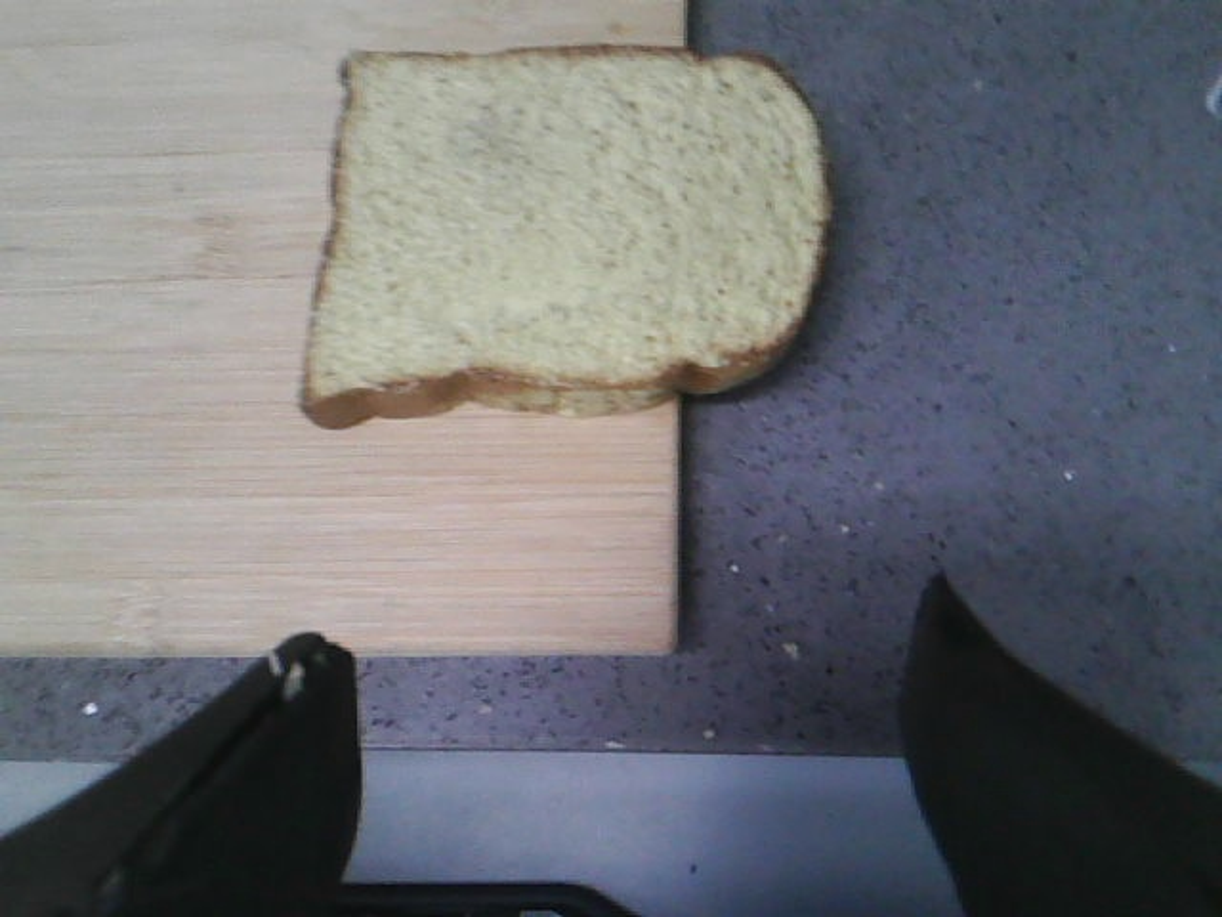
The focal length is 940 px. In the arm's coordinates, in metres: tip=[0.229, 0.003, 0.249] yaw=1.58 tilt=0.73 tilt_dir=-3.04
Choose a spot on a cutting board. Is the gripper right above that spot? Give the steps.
Cutting board: at (184, 516)
Where the gripper would land: (675, 748)
Gap right in the image ≈ -0.131 m
Gap up in the image ≈ 0.063 m
Image right, in the arm's axes = (cos(yaw), sin(yaw)) = (cos(1.58), sin(1.58)) = (-0.009, 1.000)
Image up, in the arm's axes = (-sin(yaw), cos(yaw)) = (-1.000, -0.009)
Move = gap right × image right + gap up × image up = -0.131 × (-0.009, 1.000) + 0.063 × (-1.000, -0.009) = (-0.062, -0.132) m
Goal = tip + move = (0.229, 0.003) + (-0.062, -0.132) = (0.167, -0.129) m
Distance to move = √((-0.062)² + (-0.132)²) = 0.146 m
Lined up (within 0.02 m)? 0.146 ≥ 0.02, so no
